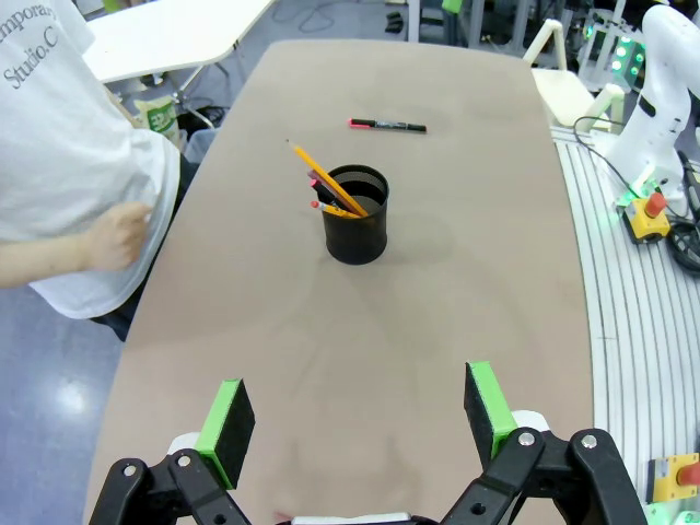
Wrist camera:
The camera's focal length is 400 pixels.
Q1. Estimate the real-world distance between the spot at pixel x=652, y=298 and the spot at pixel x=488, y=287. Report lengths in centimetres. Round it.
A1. 42

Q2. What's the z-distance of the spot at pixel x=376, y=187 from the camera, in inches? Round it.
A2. 18

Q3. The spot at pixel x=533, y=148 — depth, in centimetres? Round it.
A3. 61

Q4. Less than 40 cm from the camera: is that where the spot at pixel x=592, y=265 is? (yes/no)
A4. no

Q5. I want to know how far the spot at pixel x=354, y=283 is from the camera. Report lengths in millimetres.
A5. 503

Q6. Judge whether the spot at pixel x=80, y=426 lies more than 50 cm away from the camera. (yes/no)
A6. yes

